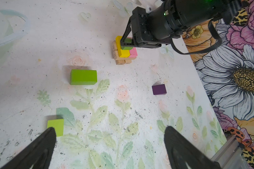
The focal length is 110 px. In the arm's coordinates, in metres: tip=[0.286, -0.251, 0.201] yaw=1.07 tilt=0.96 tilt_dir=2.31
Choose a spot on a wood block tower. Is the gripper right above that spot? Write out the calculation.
Wood block tower: pixel (123, 52)
Spot straight below the gripper: (74, 128)
Gap right in the picture ~ 0.110 m
Gap up in the picture ~ 0.183 m
Picture right, in the arm's axes = (cos(yaw), sin(yaw)) = (cos(1.07), sin(1.07)) = (0.480, 0.877)
Picture up, in the arm's axes = (-sin(yaw), cos(yaw)) = (-0.877, 0.480)
Move = gap right * picture right + gap up * picture up = 0.110 * (0.480, 0.877) + 0.183 * (-0.877, 0.480) = (-0.108, 0.184) m
Goal = tip + move = (0.286, -0.251) + (-0.108, 0.184) = (0.178, -0.067) m
Distance to move = sqrt((-0.108)**2 + 0.184**2) = 0.213 m
Lined up (within 0.02 m)? 0.213 >= 0.02, so no
